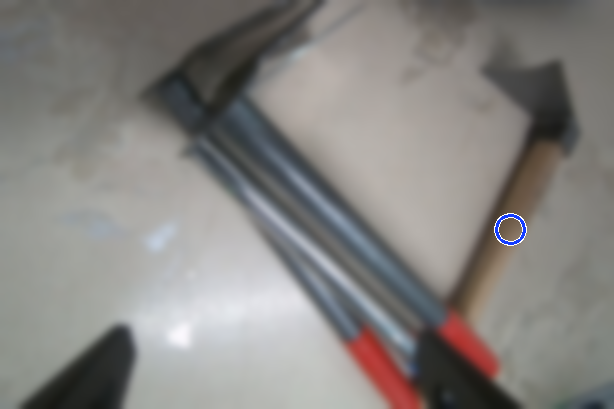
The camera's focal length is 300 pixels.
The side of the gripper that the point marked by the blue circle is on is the right.
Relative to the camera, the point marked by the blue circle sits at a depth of 29.0 cm.
